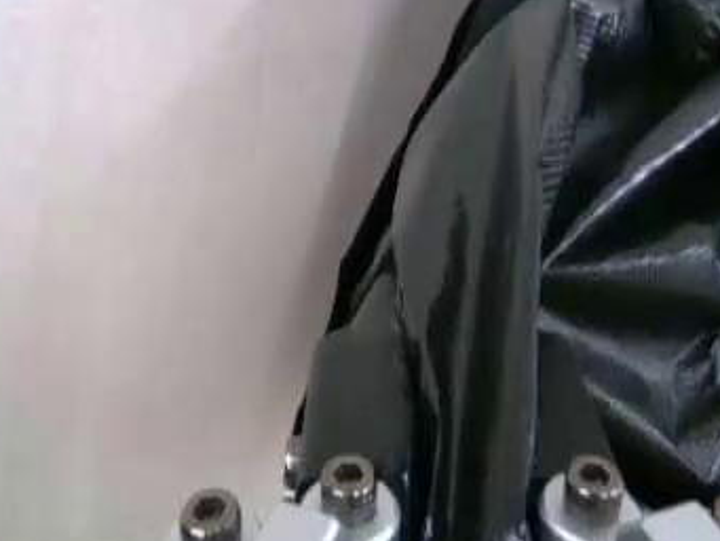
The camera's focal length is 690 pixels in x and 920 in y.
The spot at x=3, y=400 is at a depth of 36.0 centimetres.
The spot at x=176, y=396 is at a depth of 39.4 centimetres.
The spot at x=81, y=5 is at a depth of 27.2 centimetres.
